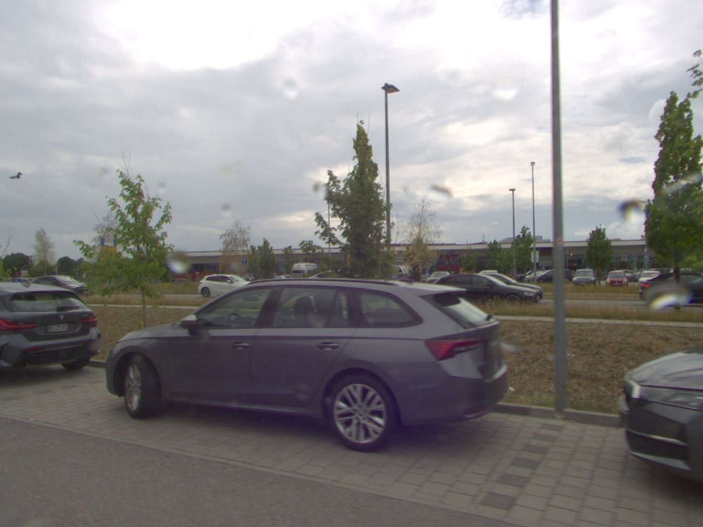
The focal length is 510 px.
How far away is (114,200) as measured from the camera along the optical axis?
13906mm

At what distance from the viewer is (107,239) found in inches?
2142

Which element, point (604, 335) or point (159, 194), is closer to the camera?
point (604, 335)

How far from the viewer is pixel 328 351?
14.9ft

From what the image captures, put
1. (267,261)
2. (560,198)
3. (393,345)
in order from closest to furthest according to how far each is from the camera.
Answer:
(393,345), (560,198), (267,261)

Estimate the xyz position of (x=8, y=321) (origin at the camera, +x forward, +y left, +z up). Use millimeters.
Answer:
(7202, 4838, -791)

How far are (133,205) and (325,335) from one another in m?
12.1

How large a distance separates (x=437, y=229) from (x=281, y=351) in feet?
126

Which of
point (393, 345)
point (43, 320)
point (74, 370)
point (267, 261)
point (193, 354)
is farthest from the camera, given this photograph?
point (267, 261)

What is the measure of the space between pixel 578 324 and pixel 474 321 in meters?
10.2

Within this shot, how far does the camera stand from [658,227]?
15867 millimetres

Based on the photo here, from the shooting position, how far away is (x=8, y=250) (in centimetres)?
1822

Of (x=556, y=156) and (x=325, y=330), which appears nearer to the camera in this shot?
(x=325, y=330)

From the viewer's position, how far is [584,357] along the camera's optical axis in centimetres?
1180

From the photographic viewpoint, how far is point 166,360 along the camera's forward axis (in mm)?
5304

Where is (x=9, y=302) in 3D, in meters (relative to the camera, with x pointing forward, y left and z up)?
(7.40, 4.96, -0.54)

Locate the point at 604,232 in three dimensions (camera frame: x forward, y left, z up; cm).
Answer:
(4092, -2038, 240)

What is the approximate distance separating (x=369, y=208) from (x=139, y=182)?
725 centimetres

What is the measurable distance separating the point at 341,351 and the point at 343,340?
0.35 feet

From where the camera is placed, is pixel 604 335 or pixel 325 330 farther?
pixel 604 335

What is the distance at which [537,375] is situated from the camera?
1181 centimetres

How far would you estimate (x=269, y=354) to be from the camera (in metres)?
4.76

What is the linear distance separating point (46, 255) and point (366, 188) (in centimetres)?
5612
